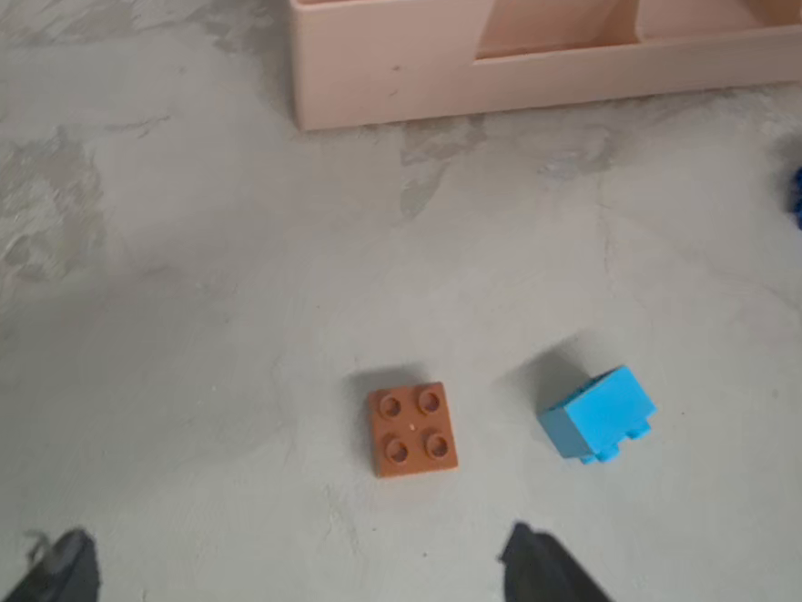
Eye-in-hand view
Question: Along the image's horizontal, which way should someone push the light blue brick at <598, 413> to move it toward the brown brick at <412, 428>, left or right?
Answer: Left

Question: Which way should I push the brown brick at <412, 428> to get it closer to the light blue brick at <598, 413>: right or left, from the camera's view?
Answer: Right

